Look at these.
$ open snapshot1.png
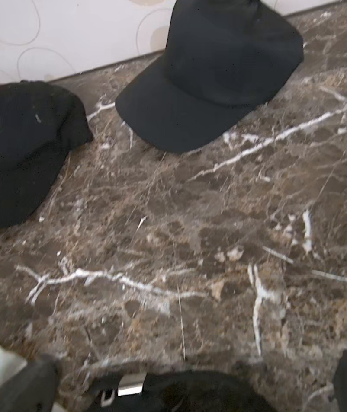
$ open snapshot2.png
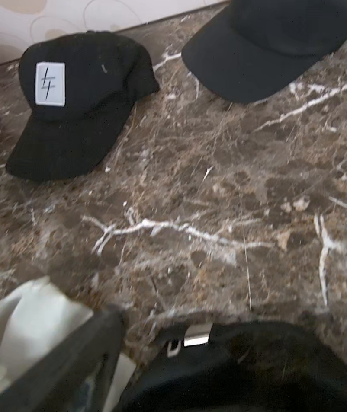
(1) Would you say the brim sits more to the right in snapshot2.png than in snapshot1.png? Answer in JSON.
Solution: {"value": "yes"}
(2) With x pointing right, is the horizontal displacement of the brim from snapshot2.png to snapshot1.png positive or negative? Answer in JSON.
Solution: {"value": "negative"}
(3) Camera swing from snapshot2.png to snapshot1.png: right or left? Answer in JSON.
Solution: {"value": "right"}
